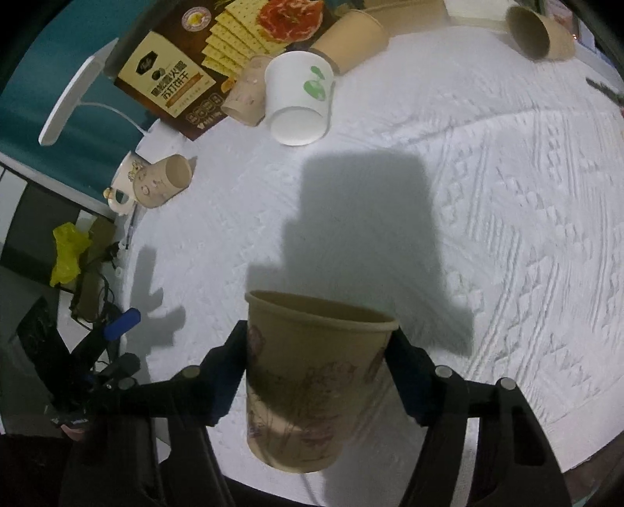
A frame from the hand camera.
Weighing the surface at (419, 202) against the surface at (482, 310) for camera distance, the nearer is the surface at (482, 310).
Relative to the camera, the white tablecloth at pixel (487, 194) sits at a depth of 12.0 centimeters.
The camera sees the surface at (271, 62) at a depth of 17.7 centimeters.
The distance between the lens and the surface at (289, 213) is 19.5 centimeters.
